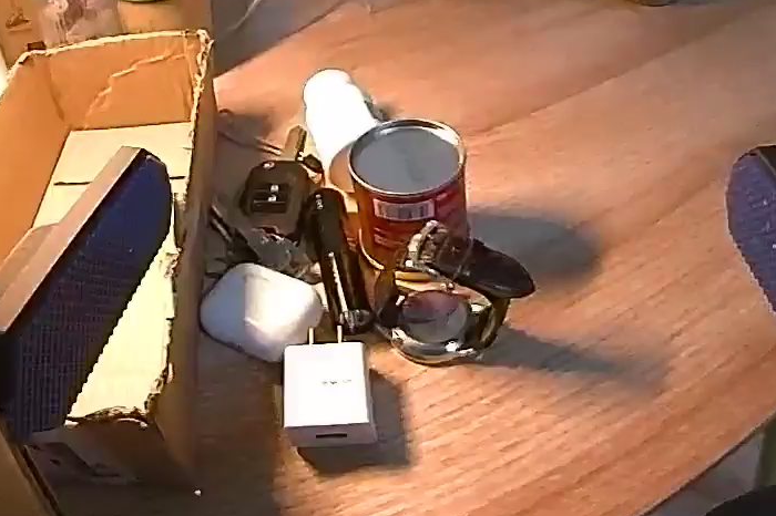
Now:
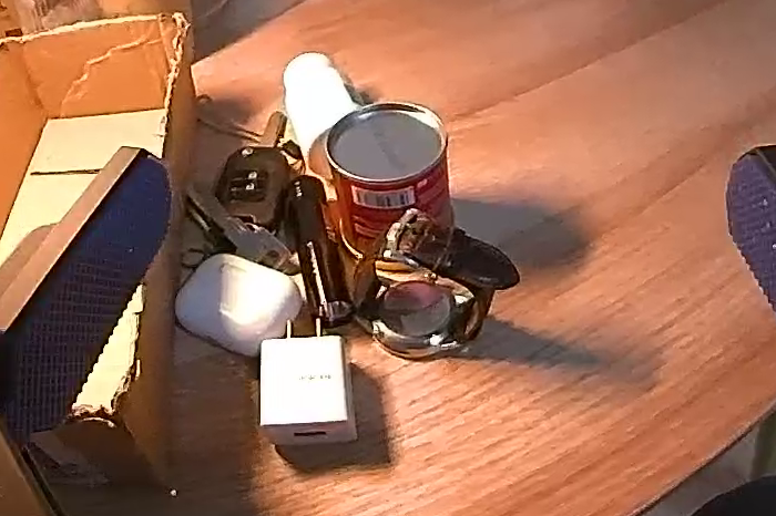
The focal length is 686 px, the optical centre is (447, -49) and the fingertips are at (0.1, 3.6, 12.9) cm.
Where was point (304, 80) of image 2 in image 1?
[324, 96]
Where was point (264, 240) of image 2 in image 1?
[286, 250]
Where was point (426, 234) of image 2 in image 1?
[446, 245]
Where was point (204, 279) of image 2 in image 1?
[229, 288]
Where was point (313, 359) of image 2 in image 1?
[335, 365]
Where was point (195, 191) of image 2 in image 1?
[218, 202]
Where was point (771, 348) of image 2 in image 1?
[775, 355]
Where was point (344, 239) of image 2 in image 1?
[364, 250]
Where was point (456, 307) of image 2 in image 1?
[472, 315]
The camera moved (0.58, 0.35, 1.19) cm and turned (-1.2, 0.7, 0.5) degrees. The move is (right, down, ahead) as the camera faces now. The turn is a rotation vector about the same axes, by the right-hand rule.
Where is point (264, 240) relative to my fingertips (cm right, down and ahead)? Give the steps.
Same point in image 1: (286, 250)
Lens distortion: too large to triangulate
Depth by eye: about 29.9 cm
Right of the camera: about -8.7 cm
Down from the camera: about 13.9 cm
From the fingertips = (right, down, depth) - fingertips = (-8.7, 13.9, 29.9) - (0.1, 3.6, 12.9) = (-8.8, 10.3, 17.0) cm
Between the fingers? no
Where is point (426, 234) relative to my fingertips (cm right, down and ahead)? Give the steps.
Same point in image 1: (446, 245)
Lens distortion: too large to triangulate
Depth by eye: about 24.2 cm
Right of the camera: about -0.8 cm
Down from the camera: about 10.6 cm
From the fingertips = (right, down, depth) - fingertips = (-0.8, 10.6, 24.2) - (0.1, 3.6, 12.9) = (-0.9, 7.0, 11.3) cm
Between the fingers? no
